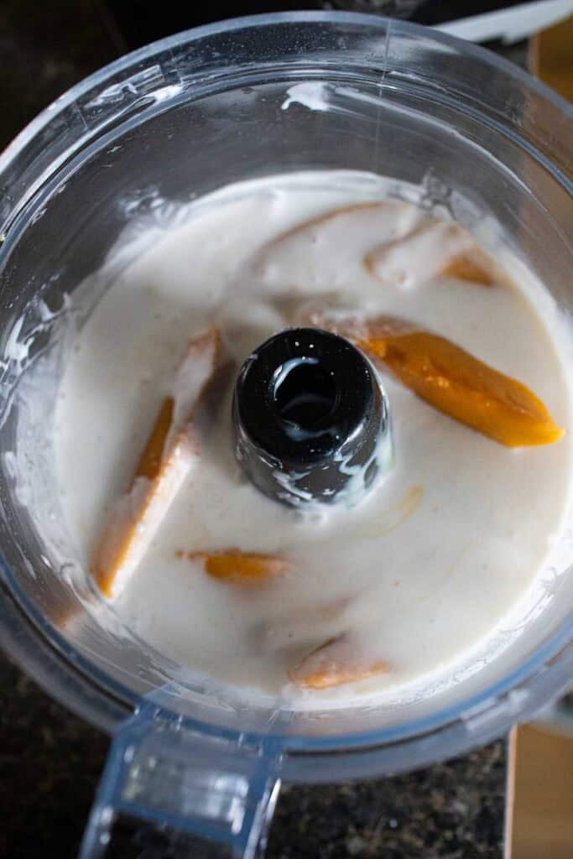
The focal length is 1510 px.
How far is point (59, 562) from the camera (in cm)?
46.5
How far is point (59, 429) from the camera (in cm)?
48.9
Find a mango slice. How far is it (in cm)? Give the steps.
Position in the image: (158, 467)
Edges: (105, 594), (216, 328)
Span in the image = sqrt((216 - 105)**2 + (594 - 328)**2) = 288 px
Actual span ~ 9.0 cm
Distance from the camera = focal length * actual span / span in the image = 1510 * 9.0 / 288 = 47.2 cm
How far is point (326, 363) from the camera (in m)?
0.443
